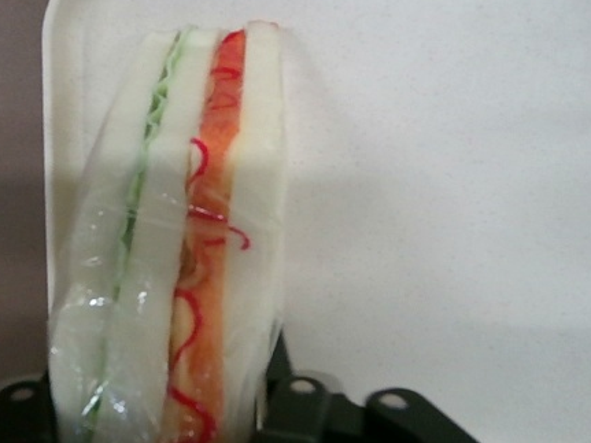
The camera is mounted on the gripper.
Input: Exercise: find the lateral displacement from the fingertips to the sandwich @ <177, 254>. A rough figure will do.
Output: Left 4 mm
